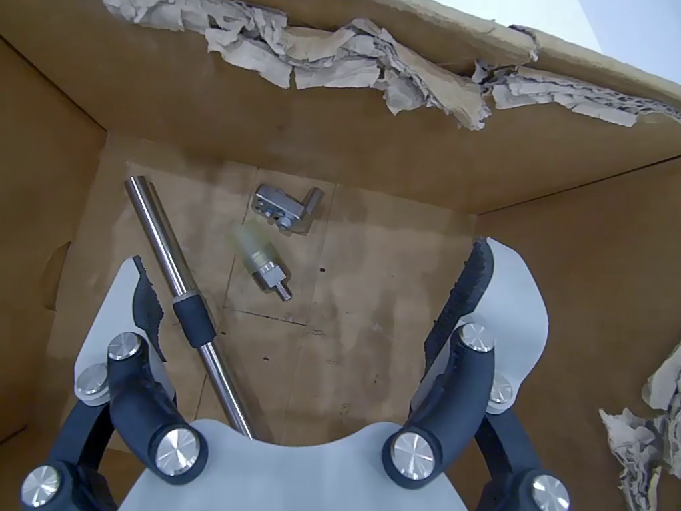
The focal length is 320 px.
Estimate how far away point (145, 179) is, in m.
0.228
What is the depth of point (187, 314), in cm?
20.4
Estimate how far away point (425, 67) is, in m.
0.102
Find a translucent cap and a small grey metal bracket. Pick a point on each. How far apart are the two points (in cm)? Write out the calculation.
Translucent cap: at (262, 260), depth ≈ 21.8 cm
Small grey metal bracket: at (287, 211), depth ≈ 22.1 cm
Offset in the image plane ≈ 3.7 cm
Depth offset = 22.1 - 21.8 = 0.3 cm
Total distance = sqrt(offset in the image plane^2 + depth offset^2) = sqrt(3.7^2 + 0.3^2) = 3.7 cm
